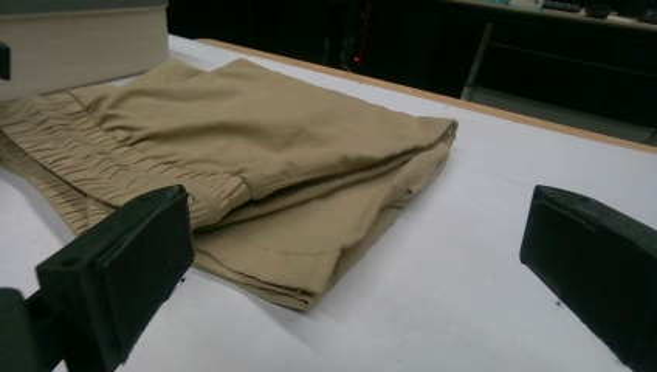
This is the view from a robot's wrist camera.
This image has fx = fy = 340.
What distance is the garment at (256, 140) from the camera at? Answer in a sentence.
Its depth is about 25.8 cm.
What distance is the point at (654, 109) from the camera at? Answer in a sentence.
Its depth is about 122.2 cm.
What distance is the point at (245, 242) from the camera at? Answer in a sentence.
Its depth is about 18.8 cm.
